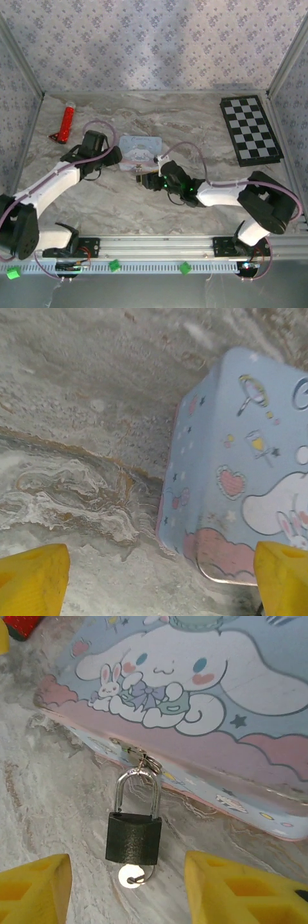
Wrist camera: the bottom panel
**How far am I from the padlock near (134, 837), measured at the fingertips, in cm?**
5 cm away.

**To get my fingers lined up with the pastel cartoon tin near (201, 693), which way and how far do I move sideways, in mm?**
Should be 31 mm right.

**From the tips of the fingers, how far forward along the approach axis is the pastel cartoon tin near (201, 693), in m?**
Something like 0.04 m.

